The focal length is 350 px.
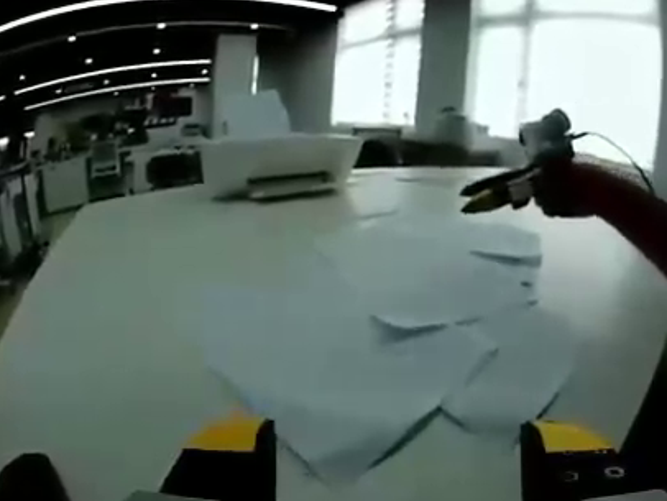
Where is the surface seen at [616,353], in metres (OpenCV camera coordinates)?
(0.284, 0.106, 0.254)

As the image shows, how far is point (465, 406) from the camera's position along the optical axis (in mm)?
222

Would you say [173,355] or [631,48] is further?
[631,48]

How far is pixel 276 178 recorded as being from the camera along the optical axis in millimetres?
935

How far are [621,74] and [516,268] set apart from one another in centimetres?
236.7

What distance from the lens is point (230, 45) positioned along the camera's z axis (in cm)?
502.8

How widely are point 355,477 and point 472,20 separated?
3.453 metres

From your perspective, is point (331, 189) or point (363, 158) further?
point (363, 158)

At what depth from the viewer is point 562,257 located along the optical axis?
504 millimetres

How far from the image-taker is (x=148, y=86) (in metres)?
5.463

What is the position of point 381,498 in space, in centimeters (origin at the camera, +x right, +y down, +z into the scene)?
(2.2, 14.0, 15.8)

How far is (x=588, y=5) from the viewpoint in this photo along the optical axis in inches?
61.78

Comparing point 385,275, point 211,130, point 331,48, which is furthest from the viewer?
point 211,130

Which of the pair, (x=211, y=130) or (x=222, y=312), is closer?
(x=222, y=312)

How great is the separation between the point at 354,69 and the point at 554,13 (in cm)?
277.5

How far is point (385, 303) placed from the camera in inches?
14.56

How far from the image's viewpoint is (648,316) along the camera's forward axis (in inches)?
12.17

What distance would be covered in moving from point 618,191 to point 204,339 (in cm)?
51.1

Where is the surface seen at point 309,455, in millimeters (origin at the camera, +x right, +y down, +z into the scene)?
(-19, 127, 189)

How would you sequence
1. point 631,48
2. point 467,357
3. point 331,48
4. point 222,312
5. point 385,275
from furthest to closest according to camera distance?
point 331,48 → point 631,48 → point 385,275 → point 222,312 → point 467,357

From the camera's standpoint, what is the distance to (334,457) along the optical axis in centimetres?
18.8

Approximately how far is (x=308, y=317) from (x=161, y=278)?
0.736ft

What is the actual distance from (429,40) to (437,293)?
3458mm
